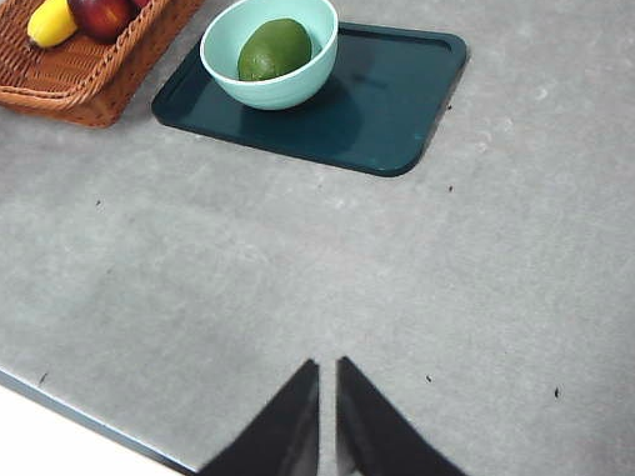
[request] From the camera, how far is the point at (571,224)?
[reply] Around 39.1 cm.
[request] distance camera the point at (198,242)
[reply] Around 44.8 cm.
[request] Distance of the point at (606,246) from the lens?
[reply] Around 37.6 cm.
